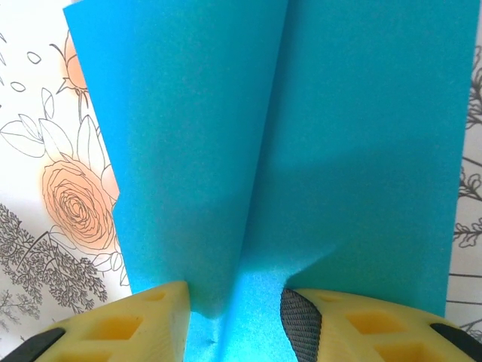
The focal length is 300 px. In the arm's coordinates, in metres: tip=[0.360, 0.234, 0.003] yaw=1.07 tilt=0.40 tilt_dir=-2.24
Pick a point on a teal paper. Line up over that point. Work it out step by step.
Teal paper: pixel (350, 203)
Spot straight below the gripper: (246, 292)
Error right in the picture ~ 0.027 m
Error up in the picture ~ 0.038 m
Picture right, in the arm's axes = (cos(yaw), sin(yaw)) = (cos(1.07), sin(1.07)) = (0.480, 0.877)
Picture up, in the arm's axes = (-sin(yaw), cos(yaw)) = (-0.877, 0.480)
Move = error right * picture right + error up * picture up = 0.027 * (0.480, 0.877) + 0.038 * (-0.877, 0.480) = (-0.020, 0.042) m
Goal = tip + move = (0.360, 0.234) + (-0.020, 0.042) = (0.340, 0.276) m
Length of the move = sqrt((-0.020)**2 + 0.042**2) = 0.047 m
Lined up already (within 0.02 m)? 0.047 >= 0.02, so no
